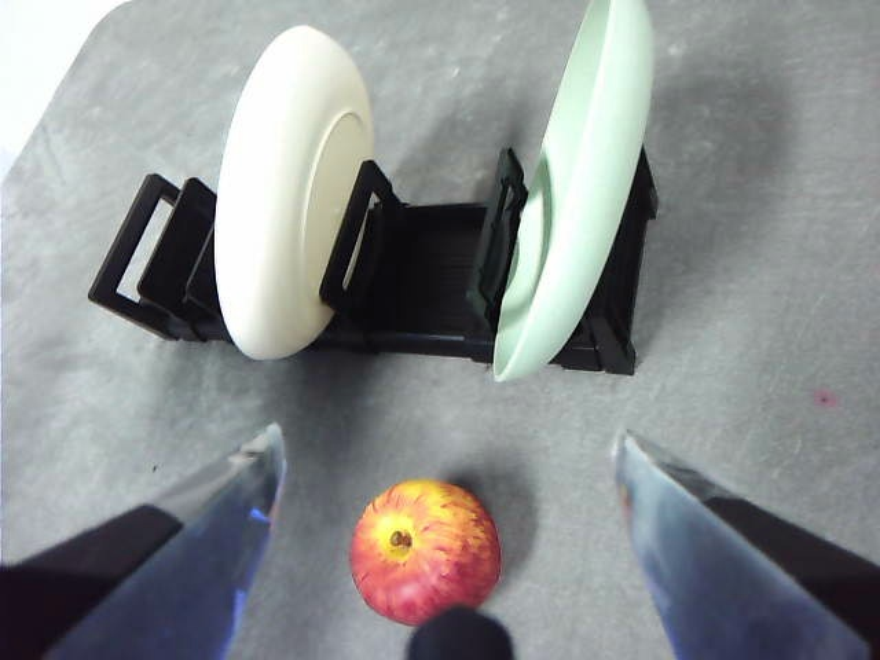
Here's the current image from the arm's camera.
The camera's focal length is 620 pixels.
Input: Forward gap along the approach axis between gripper tips and the apple? Reply in plain English.
Output: In the gripper's forward direction, the gap from the tips to the apple measures 11.9 cm.
Input: Horizontal alignment with the apple requires moving which way, left or right? Reply in plain English.
Output: Relative to the gripper, the apple is on the left.
Input: Vertically, in the gripper's view, how far is the plate seen at (300, 131) from the jaws' center line? Reply in plain English.
Output: The tool-frame vertical offset from the gripper line to the plate seen at (300, 131) comes out to 5.2 cm up.
